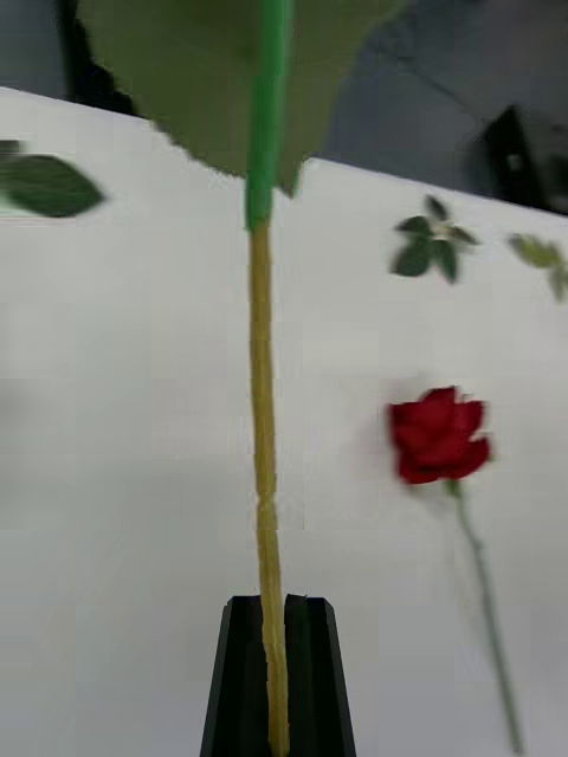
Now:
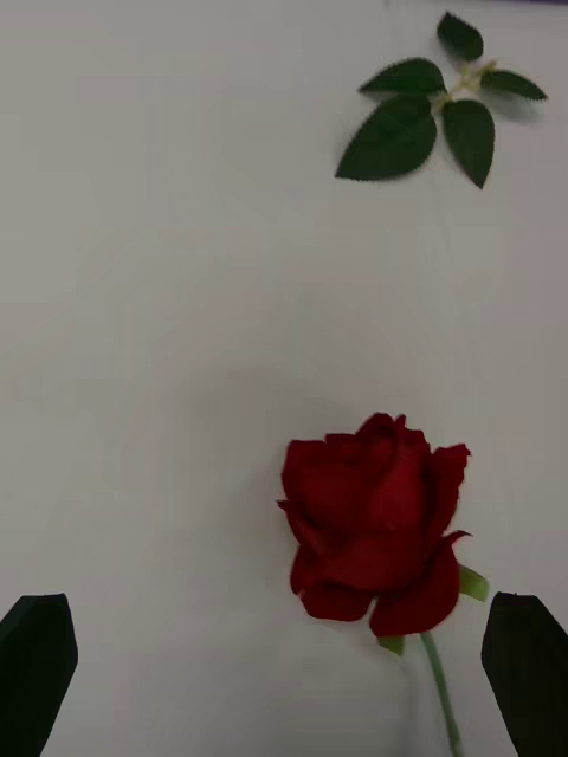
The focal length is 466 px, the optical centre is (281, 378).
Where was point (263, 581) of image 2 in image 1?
[381, 472]
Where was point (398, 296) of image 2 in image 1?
[422, 336]
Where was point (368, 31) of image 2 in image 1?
[394, 198]
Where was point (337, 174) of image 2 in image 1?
[390, 272]
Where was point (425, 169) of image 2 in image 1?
[427, 273]
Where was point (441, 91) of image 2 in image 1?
[431, 234]
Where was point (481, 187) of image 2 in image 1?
[452, 284]
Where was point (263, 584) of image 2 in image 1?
[381, 474]
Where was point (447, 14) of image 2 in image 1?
[427, 195]
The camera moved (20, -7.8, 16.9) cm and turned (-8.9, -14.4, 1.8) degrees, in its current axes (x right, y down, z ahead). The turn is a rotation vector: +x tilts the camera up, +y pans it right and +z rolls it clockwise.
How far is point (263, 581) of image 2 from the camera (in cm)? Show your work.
In image 1: (381, 472)
Lens distortion: small
Corrected for the turn = (381, 472) rotated by (8.9, 14.4, -1.8) degrees = (512, 398)
Parallax in x = 512 − 263 = 249 px
Pixels from centre = 512 − 281 = 231 px
Depth = (focal length × move right − pixels from centre × move ahead) / parallax = (466 × 20 − 231 × 16.9) / 249 = (9320 − 3903.9) / 249 = 5416.1 / 249 = 21.8 cm
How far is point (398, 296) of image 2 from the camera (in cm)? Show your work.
In image 1: (422, 336)
Lens distortion: small
Corrected for the turn = (422, 336) rotated by (8.9, 14.4, -1.8) degrees = (568, 244)
Parallax in x = 568 − 398 = 170 px
Pixels from centre = 568 − 281 = 287 px
Depth = (focal length × move right − pixels from centre × move ahead) / parallax = (466 × 20 − 287 × 16.9) / 170 = (9320 − 4850.3) / 170 = 4469.7 / 170 = 26.3 cm
